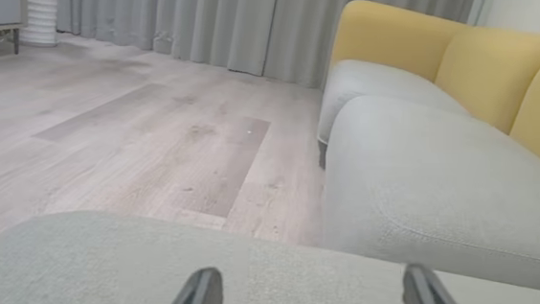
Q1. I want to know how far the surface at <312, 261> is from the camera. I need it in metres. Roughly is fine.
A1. That's 0.44 metres.

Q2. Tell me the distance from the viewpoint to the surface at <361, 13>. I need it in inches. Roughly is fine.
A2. It's roughly 113 inches from the lens.

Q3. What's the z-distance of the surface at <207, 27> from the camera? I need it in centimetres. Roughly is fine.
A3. Looks like 379 centimetres.

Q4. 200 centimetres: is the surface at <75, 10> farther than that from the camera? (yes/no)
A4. Yes

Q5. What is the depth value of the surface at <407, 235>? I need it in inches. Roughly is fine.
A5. The surface at <407, 235> sits about 26 inches away.

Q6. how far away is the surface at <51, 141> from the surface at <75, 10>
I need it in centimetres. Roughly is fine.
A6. Straight line: 250 centimetres.

